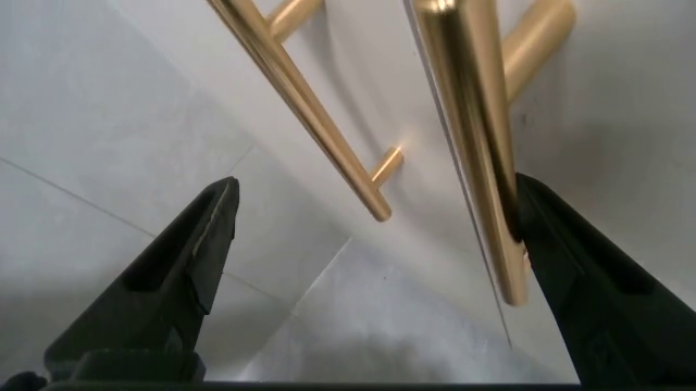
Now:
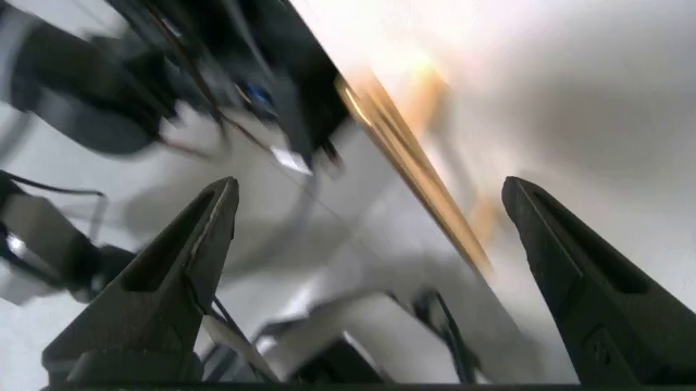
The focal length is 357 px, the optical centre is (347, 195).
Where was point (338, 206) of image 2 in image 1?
[272, 289]
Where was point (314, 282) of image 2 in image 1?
[249, 371]
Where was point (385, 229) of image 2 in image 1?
[327, 307]
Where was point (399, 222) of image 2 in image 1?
[342, 299]
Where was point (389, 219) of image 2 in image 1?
[332, 296]
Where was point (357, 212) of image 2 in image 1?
[294, 292]
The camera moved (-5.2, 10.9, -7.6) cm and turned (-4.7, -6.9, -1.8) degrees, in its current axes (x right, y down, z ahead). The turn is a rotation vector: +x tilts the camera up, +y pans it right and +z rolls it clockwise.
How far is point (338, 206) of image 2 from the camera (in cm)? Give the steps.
Match in image 1: (272, 289)
Lens distortion: small
Without the rotation = (272, 289) rotated by (4.7, 6.9, 1.8) degrees = (315, 255)
Disparity in y = 255 - 206 = 49 px
Pixels from centre = 255 - 195 = 60 px
Depth = (focal length * move down - pixels from centre * move ahead) / disparity = (357 * 10.9 - 60 * (-7.6)) / 49 = (3891.3 - (-456)) / 49 = 4347.3 / 49 = 88.7 cm
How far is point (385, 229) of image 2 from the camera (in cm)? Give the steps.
Match in image 1: (327, 307)
Lens distortion: small
Without the rotation = (327, 307) rotated by (4.7, 6.9, 1.8) degrees = (367, 276)
Disparity in y = 276 - 229 = 47 px
Pixels from centre = 276 - 195 = 81 px
Depth = (focal length * move down - pixels from centre * move ahead) / disparity = (357 * 10.9 - 81 * (-7.6)) / 47 = (3891.3 - (-615.6)) / 47 = 4506.9 / 47 = 95.9 cm
